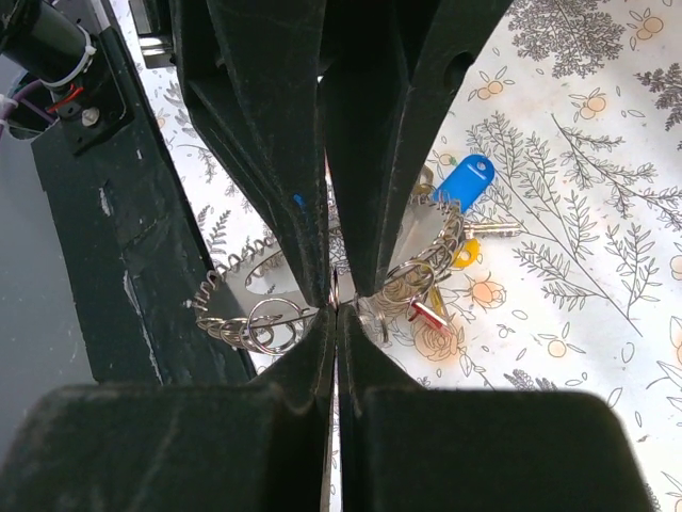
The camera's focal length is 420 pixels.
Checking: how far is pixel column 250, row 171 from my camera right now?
Looks like 12.9 cm.
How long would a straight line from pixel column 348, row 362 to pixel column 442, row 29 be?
About 7.2 cm, straight-line.
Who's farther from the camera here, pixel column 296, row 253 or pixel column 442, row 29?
That's pixel column 296, row 253.
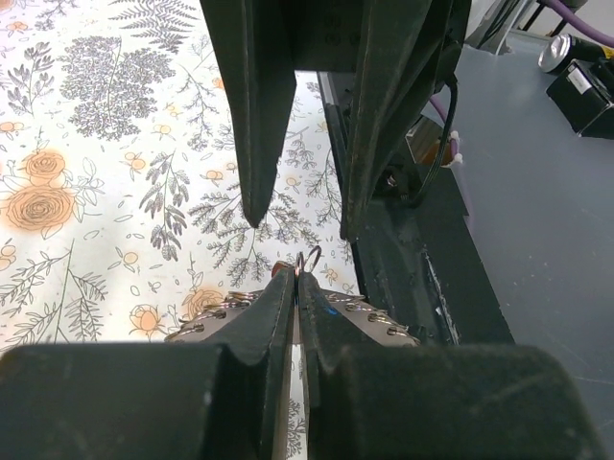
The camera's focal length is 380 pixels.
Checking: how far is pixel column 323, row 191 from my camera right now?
Looks like 34.1 cm.
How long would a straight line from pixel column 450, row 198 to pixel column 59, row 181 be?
About 34.5 cm, straight-line.
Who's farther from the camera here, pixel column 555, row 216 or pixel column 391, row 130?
That's pixel column 555, row 216.
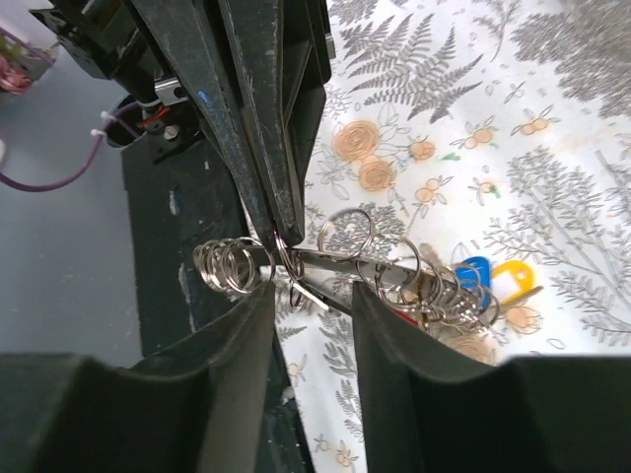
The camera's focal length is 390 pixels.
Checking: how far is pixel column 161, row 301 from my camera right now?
Looks like 34.3 cm.
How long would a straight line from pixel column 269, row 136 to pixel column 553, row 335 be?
About 19.9 cm, straight-line.
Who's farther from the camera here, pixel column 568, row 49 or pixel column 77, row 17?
That's pixel column 77, row 17.
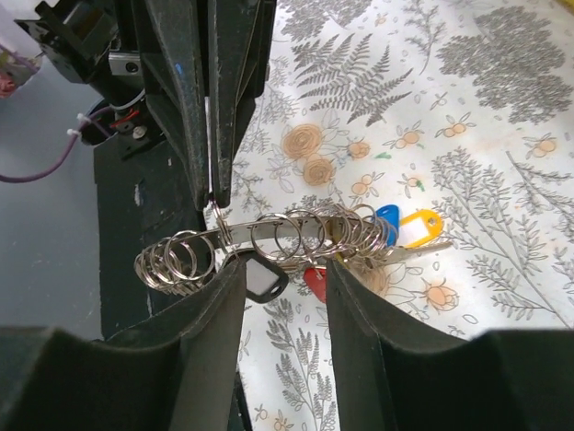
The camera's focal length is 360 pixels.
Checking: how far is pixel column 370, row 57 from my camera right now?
Looks like 35.7 cm.
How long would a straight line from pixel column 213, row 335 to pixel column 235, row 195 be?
About 26.5 cm, straight-line.
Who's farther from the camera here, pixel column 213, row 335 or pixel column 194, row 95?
That's pixel column 194, row 95.
